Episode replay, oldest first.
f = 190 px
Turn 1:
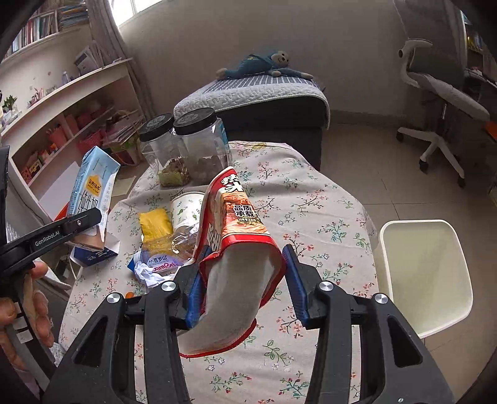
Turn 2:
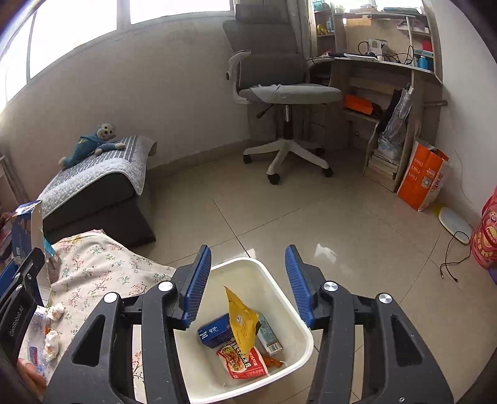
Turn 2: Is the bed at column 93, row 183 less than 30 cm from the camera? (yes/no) No
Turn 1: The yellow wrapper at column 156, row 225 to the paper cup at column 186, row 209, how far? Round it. A straight line from the yellow wrapper at column 156, row 225 to the paper cup at column 186, row 209 would be 7 cm long.
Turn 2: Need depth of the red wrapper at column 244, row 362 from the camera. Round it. The camera is separated from the red wrapper at column 244, row 362 by 33 cm.
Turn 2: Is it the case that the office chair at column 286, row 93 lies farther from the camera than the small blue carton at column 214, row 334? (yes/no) Yes
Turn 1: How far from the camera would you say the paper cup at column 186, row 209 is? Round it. The z-distance from the camera to the paper cup at column 186, row 209 is 32 cm.
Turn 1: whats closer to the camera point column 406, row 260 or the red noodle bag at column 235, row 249 For point column 406, row 260 versus the red noodle bag at column 235, row 249, closer to the camera is the red noodle bag at column 235, row 249.
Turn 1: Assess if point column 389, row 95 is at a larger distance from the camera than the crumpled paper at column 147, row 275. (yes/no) Yes
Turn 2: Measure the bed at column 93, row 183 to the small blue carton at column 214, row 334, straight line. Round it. A string stretched from the bed at column 93, row 183 to the small blue carton at column 214, row 334 would measure 59 cm.
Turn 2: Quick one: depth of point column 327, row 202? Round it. From where the picture was taken, point column 327, row 202 is about 86 cm away.
